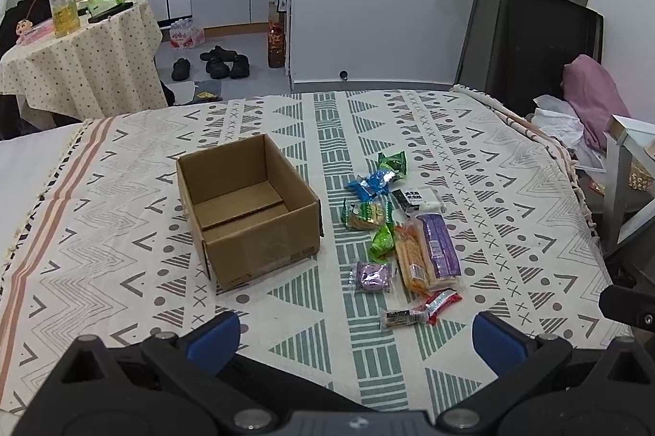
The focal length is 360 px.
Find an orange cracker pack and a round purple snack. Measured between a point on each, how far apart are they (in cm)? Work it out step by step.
Orange cracker pack: pixel (411, 260), depth ≈ 46.5 cm
Round purple snack: pixel (373, 277), depth ≈ 46.0 cm
Offset in the image plane ≈ 5.6 cm
Depth offset = 46.5 - 46.0 = 0.5 cm
Total distance = sqrt(offset in the image plane^2 + depth offset^2) = sqrt(5.6^2 + 0.5^2) = 5.6 cm
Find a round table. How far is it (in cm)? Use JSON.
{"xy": [79, 54], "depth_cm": 65.2}
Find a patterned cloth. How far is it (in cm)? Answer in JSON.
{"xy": [122, 245], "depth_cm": 47.3}
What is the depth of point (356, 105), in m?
0.808
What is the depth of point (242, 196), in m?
0.560
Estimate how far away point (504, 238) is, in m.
0.547
